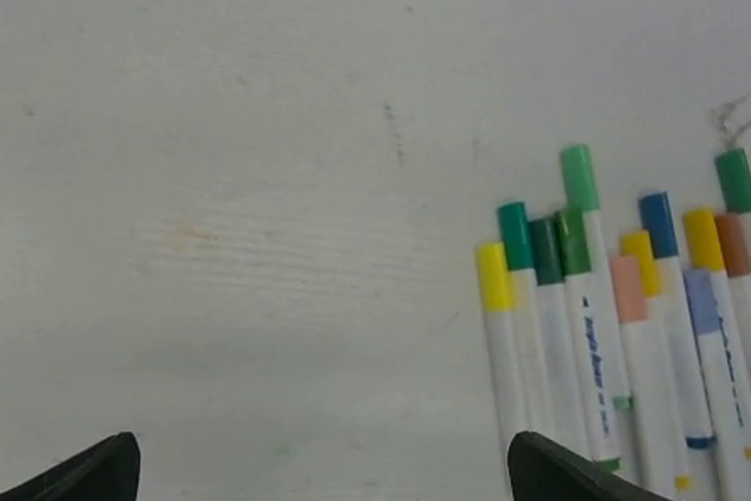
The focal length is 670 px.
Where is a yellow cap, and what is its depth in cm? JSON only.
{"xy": [496, 291], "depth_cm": 30.2}
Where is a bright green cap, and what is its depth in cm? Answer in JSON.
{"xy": [511, 214], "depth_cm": 30.1}
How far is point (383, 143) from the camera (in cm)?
29.8
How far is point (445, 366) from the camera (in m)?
0.30
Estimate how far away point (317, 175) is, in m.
0.29
